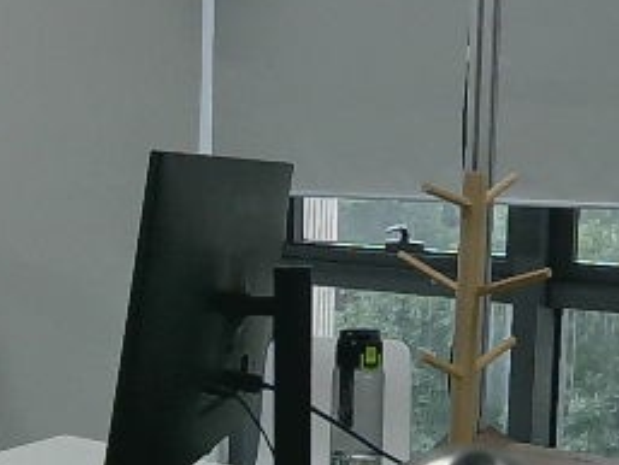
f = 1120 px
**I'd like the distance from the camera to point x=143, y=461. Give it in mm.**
Roughly 1015 millimeters

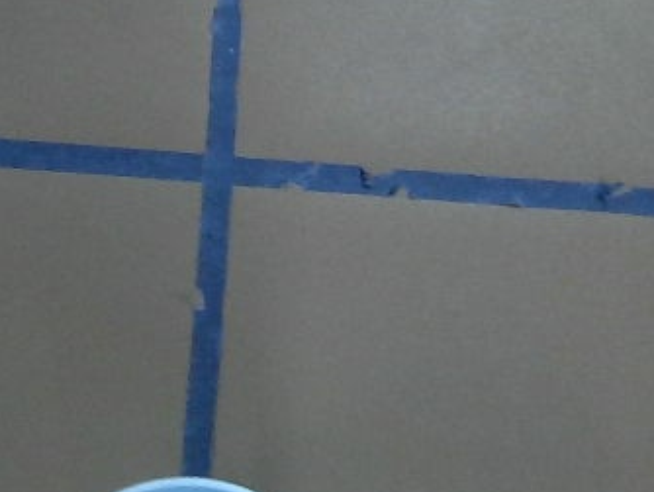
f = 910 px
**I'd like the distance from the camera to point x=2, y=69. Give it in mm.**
Roughly 297 millimeters

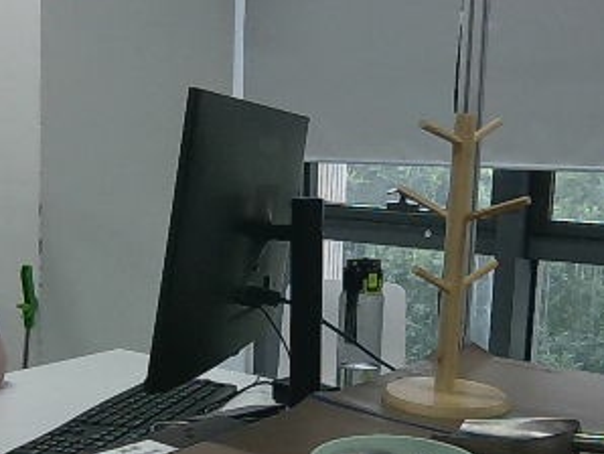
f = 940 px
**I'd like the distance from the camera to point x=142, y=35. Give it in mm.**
Roughly 2703 millimeters

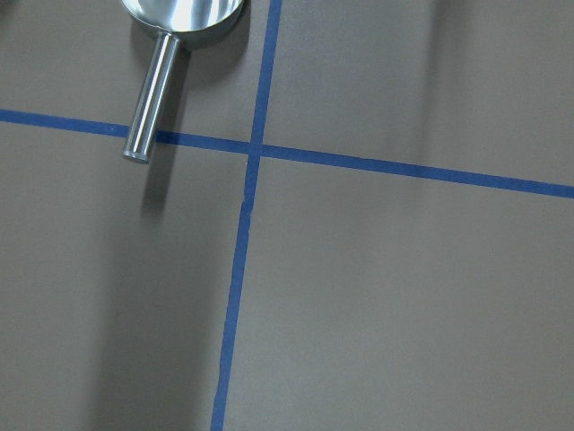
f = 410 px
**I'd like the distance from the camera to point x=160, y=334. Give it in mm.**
Roughly 338 millimeters

